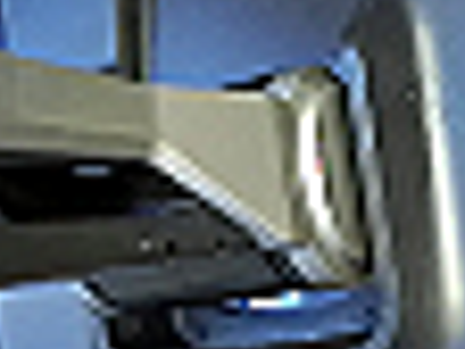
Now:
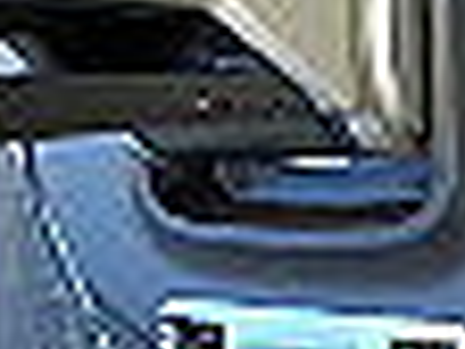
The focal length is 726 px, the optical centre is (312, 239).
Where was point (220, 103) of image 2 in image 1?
[162, 244]
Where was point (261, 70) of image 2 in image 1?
[202, 213]
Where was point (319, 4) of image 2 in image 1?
[253, 150]
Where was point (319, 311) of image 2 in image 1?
out of view
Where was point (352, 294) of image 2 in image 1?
out of view
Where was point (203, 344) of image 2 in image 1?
out of view
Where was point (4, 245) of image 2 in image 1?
out of view
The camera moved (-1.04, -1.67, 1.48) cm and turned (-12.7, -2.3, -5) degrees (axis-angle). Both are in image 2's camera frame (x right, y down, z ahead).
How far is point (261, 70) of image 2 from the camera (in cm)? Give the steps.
Match in image 1: (202, 213)
Lens distortion: small
Without the rotation = (202, 213) rotated by (12.7, 2.3, 5) degrees = (238, 40)
Shift in y = 40 − 70 = -30 px
Pixels from centre = 40 − 239 = -199 px
Depth = (focal length × move down − pixels from centre × move ahead) / shift = (726 × (-1.67) − (-199) × 1.48) / (-30) = (-1212.42 − (-294.52)) / (-30) = -917.9 / (-30) = 30.6 cm
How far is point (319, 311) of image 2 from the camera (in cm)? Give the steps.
Match in image 1: out of view, so can't triangulate
Depth ≈ 45.0 cm
